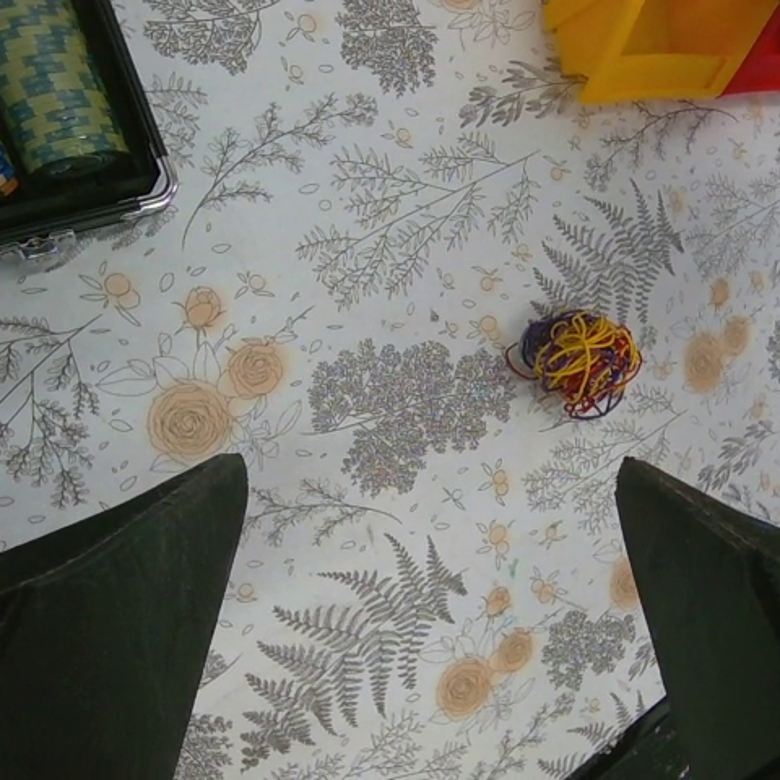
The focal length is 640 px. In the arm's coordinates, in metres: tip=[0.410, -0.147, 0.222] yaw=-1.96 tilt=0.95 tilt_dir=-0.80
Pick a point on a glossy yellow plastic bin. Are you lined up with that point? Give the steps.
Glossy yellow plastic bin: at (697, 44)
Where the gripper would land if lowered straight down: (242, 419)
Offset right in the picture ≈ 0.285 m
Offset up in the picture ≈ 0.243 m
Picture right, in the arm's axes = (cos(yaw), sin(yaw)) = (cos(-1.96), sin(-1.96)) = (-0.379, -0.925)
Picture up, in the arm's axes = (-sin(yaw), cos(yaw)) = (0.925, -0.379)
Move = offset right * picture right + offset up * picture up = 0.285 * (-0.379, -0.925) + 0.243 * (0.925, -0.379) = (0.117, -0.356) m
Target = tip + move = (0.410, -0.147) + (0.117, -0.356) = (0.527, -0.503) m
Distance to move = sqrt(0.117^2 + (-0.356)^2) = 0.375 m
Lined up (within 0.02 m)? 0.375 >= 0.02, so no
